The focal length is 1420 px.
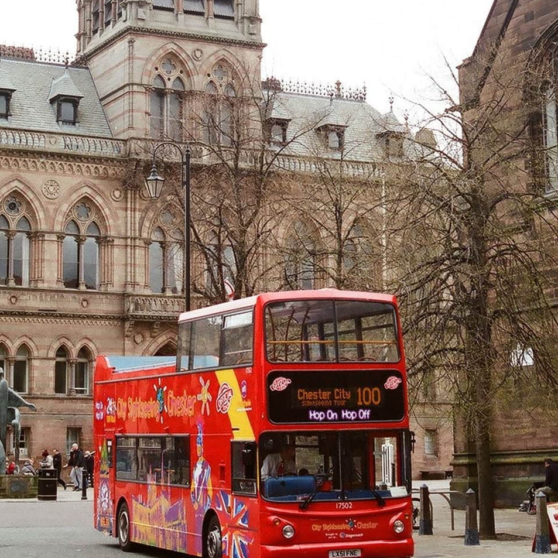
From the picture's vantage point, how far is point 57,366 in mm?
57791

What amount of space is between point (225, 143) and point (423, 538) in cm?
3560

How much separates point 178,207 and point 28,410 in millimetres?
9948

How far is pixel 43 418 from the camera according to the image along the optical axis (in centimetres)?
5677

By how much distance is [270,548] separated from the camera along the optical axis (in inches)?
709

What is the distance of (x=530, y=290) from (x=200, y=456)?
23.6 feet

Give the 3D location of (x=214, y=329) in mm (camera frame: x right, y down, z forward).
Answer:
(-899, 703, 19800)

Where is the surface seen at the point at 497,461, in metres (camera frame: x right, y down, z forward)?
(5.08, 4.23, 33.00)

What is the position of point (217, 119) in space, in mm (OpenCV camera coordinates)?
(-2298, -5975, 52880)

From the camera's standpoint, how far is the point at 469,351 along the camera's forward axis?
22.8 m

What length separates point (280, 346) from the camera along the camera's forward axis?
18299mm

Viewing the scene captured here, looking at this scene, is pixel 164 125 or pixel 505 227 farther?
pixel 164 125

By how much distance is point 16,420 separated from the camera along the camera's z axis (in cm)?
4402

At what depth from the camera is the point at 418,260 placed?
2421 centimetres

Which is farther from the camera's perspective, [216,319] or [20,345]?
[20,345]

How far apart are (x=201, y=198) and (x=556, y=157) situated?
13792 mm

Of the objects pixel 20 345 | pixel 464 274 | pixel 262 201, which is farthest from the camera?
pixel 20 345

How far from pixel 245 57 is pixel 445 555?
44.2 metres

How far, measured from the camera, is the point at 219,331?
19.6 m

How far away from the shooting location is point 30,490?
145ft

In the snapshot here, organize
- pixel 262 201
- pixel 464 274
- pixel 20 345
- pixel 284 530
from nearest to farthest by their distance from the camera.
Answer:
pixel 284 530 → pixel 464 274 → pixel 262 201 → pixel 20 345

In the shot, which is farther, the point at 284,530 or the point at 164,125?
the point at 164,125

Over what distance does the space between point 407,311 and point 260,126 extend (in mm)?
36942
